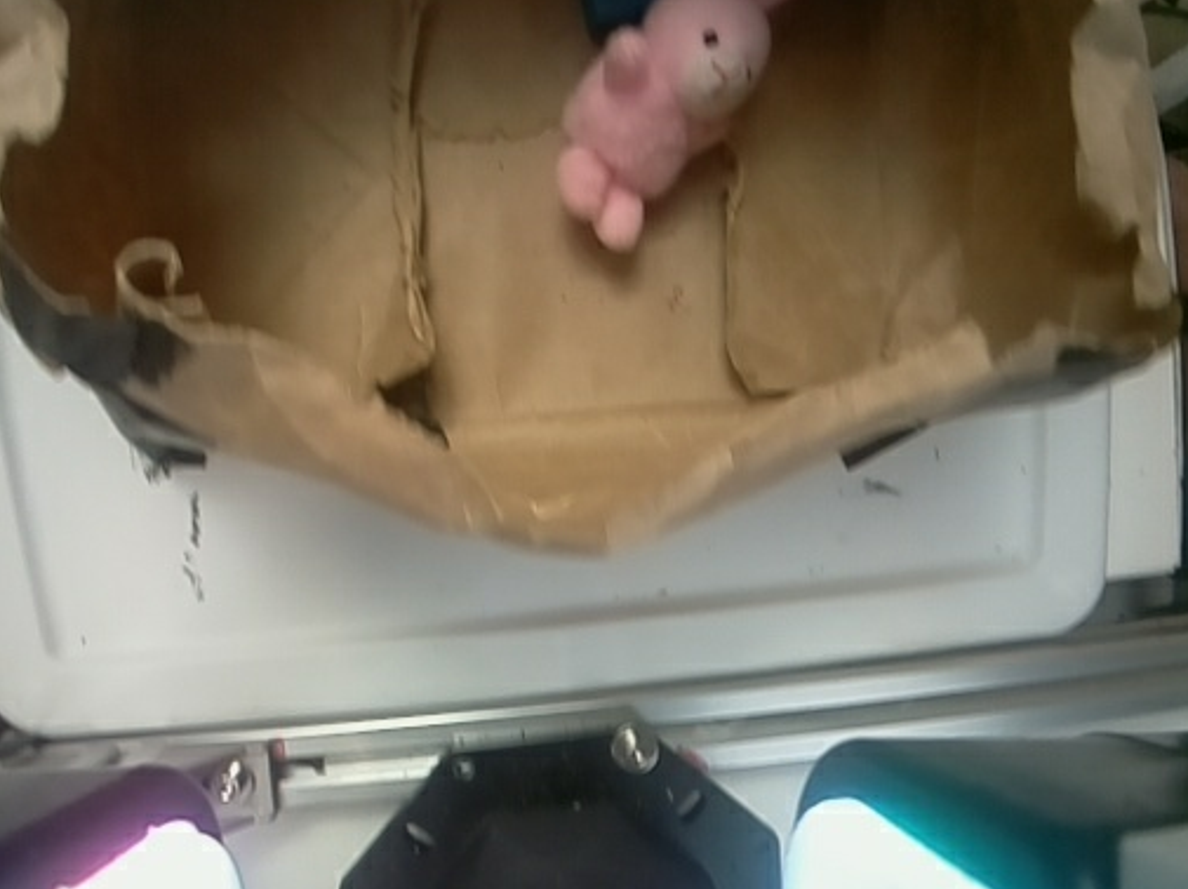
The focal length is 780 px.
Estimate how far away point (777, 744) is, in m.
0.279
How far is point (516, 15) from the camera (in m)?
0.244
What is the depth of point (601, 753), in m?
0.275
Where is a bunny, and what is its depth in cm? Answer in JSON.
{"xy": [655, 102], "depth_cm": 21.7}
